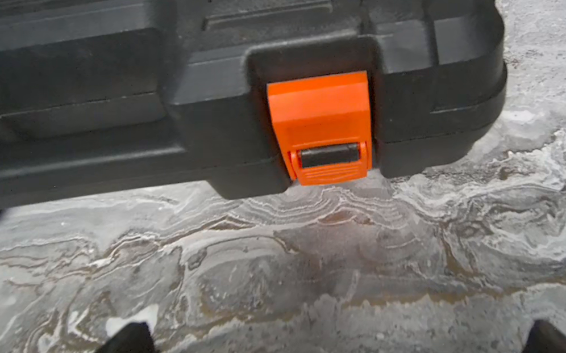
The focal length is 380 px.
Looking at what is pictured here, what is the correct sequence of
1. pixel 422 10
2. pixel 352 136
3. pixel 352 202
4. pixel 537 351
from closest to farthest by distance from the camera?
1. pixel 537 351
2. pixel 422 10
3. pixel 352 136
4. pixel 352 202

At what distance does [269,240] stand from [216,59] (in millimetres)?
82

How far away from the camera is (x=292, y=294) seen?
16.5cm

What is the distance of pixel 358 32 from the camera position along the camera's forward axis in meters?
0.124

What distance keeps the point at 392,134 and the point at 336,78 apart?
31 millimetres

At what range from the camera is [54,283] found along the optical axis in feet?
0.640

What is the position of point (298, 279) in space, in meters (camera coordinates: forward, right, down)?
(0.168, 0.008, 0.040)

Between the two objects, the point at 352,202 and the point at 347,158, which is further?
the point at 352,202

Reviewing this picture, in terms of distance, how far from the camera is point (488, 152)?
177 millimetres

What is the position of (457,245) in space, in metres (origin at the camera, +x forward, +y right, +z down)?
(0.158, 0.075, 0.027)

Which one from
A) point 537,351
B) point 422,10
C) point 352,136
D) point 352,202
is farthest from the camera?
point 352,202

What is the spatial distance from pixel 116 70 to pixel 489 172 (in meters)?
0.178

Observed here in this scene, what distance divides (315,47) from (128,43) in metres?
0.089

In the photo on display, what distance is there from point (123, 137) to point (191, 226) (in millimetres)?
52

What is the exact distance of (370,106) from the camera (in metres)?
0.138

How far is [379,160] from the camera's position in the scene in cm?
16.0

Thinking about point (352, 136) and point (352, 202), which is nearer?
point (352, 136)

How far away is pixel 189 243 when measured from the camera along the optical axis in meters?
0.190

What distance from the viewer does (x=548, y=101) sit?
18.6cm

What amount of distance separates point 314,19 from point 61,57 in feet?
0.382

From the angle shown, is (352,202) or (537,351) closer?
(537,351)

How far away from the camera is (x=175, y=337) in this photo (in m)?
0.168

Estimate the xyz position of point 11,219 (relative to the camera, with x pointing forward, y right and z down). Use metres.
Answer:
(0.222, -0.134, 0.018)
